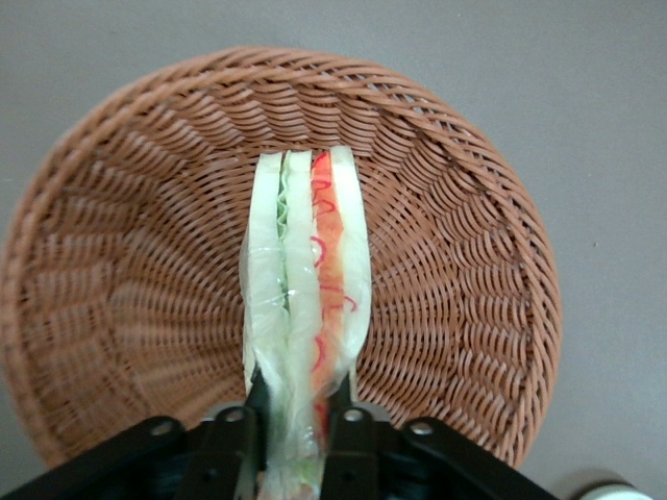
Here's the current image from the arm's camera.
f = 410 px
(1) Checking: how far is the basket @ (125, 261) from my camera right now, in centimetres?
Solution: 24.5 centimetres
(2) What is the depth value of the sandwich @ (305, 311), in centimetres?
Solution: 14.6 centimetres
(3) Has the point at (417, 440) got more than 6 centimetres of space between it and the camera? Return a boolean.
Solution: true
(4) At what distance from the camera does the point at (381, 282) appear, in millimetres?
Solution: 247 millimetres
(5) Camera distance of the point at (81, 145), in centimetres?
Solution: 19.2 centimetres
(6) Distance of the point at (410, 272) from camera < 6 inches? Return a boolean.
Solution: false
